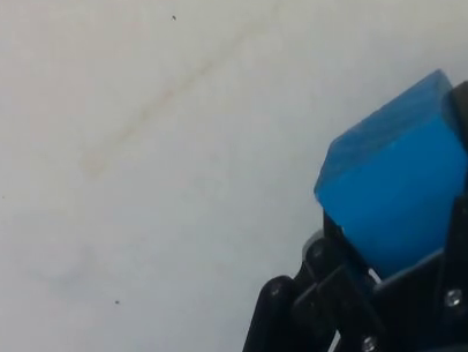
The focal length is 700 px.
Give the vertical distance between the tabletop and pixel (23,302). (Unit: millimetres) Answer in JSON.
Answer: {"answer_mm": 0}
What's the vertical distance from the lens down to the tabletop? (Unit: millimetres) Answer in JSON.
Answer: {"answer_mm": 402}
